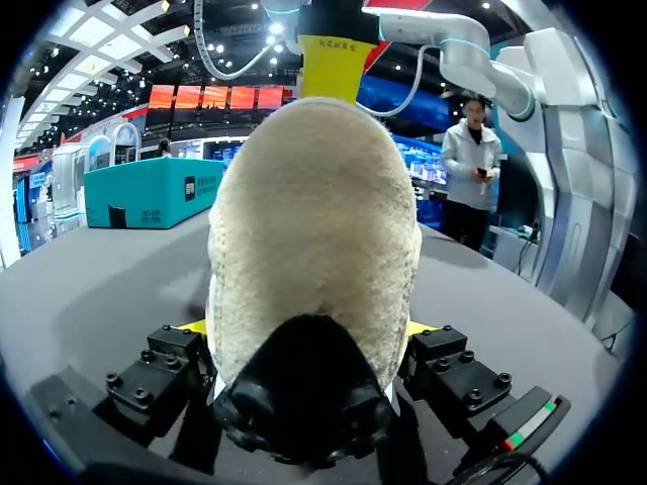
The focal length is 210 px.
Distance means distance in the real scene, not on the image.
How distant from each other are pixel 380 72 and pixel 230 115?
3.641m

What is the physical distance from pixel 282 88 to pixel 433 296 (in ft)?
18.992

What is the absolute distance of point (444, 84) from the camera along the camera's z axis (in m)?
2.740

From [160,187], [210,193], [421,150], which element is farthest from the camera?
[421,150]

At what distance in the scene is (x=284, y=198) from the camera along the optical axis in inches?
2.36

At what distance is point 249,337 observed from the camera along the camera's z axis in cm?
5.9

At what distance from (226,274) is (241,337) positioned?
21 mm

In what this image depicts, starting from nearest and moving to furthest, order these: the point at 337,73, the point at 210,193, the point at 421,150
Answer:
the point at 337,73, the point at 210,193, the point at 421,150

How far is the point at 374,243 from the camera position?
0.063 m

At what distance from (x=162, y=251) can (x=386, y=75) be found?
493.0 centimetres

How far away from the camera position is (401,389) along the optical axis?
0.097 meters

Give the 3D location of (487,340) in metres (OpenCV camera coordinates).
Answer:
(0.139, 0.080, 0.119)

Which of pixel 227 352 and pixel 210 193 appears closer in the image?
pixel 227 352

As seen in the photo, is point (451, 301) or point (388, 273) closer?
point (388, 273)

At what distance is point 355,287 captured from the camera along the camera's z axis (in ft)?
0.201

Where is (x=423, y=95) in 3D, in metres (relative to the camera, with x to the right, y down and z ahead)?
(1.474, -2.038, 2.185)

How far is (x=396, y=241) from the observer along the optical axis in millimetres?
65

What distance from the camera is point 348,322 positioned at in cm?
6.0

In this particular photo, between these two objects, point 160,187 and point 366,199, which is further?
point 160,187

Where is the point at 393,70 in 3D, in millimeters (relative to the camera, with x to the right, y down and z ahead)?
(1599, -3582, 3168)

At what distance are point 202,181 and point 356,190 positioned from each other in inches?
21.56

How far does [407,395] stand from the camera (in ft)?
0.293

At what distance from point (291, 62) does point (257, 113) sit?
174.0 cm
